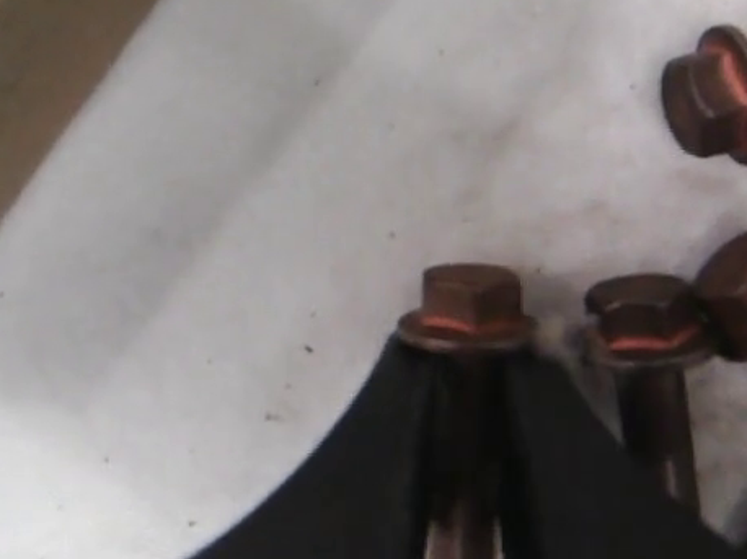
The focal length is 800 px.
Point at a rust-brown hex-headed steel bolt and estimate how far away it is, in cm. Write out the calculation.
Location: (651, 334)
Endpoints: (629, 275), (694, 462)
Span in pixels = √((694 − 629)² + (462 − 275)²) = 198 px
Actual span ≈ 2.7 cm
Distance from the camera = focal length × actual span / span in pixels = 800 × 2.7 / 198 = 10.9 cm
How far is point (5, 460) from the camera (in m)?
0.124
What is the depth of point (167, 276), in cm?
12.3
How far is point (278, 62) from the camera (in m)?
0.122
